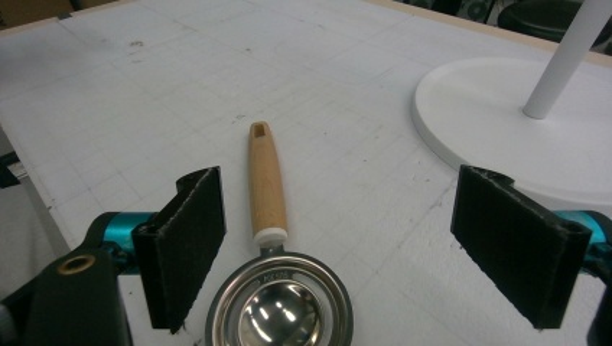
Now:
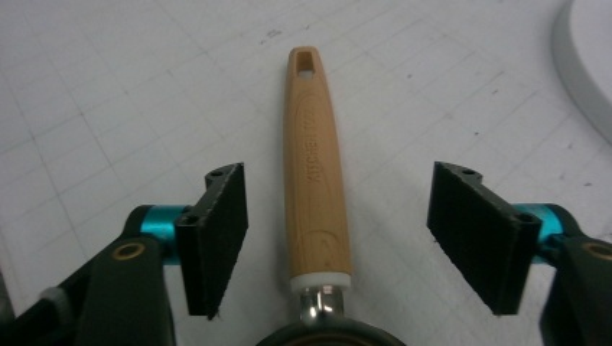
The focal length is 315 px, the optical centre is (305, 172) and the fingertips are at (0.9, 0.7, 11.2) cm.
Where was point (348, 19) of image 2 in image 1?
[287, 104]
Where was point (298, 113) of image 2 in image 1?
[255, 157]
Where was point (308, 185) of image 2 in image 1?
[261, 190]
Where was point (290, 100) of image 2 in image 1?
[251, 151]
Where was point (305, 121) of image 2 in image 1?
[259, 160]
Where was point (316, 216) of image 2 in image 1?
[266, 203]
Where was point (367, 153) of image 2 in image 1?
[299, 177]
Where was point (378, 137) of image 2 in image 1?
[306, 168]
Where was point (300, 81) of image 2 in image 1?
[257, 140]
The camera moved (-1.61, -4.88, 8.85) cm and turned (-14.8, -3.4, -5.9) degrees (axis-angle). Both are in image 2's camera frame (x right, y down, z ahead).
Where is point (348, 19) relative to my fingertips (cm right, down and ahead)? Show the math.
Match in image 1: (287, 104)
Lens distortion: small
Without the rotation = (287, 104) rotated by (14.8, 3.4, 5.9) degrees = (317, 11)
Shift in x = 317 - 348 = -31 px
Pixels from centre = 317 - 305 = 12 px
Depth = (focal length × move right - pixels from centre × move ahead) / shift = (315 × (-1.61) - 12 × 8.85) / (-31) = (-507.15 - 106.2) / (-31) = -613.35 / (-31) = 19.8 cm
Right of the camera = (x - centre x) × depth / focal length = (348 - 305) × 19.8 / 315 = 2.7 cm
Down from the camera = (y - centre y) × depth / focal length = (19 - 172) × 19.8 / 315 = -9.6 cm
Offset = (right, down, depth) - fingertips = (2.7, -9.6, 19.8) - (0.9, 0.7, 11.2) = (1.8, -10.3, 8.6) cm
Would the fingertips close on that exact spot? no
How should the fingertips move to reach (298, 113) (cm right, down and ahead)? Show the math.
Match in image 1: (255, 157)
Lens distortion: small
Without the rotation = (255, 157) rotated by (14.8, 3.4, 5.9) degrees = (278, 69)
Shift in y = 69 - 113 = -44 px
Pixels from centre = 69 - 172 = -103 px
Depth = (focal length × move down - pixels from centre × move ahead) / shift = (315 × (-4.88) - (-103) × 8.85) / (-44) = (-1537.2 - (-911.55)) / (-44) = -625.65 / (-44) = 14.2 cm
Right of the camera = (x - centre x) × depth / focal length = (298 - 305) × 14.2 / 315 = -0.3 cm
Down from the camera = (y - centre y) × depth / focal length = (113 - 172) × 14.2 / 315 = -2.7 cm
Offset = (right, down, depth) - fingertips = (-0.3, -2.7, 14.2) - (0.9, 0.7, 11.2) = (-1.2, -3.4, 3.0) cm
Would the fingertips close on that exact spot? no
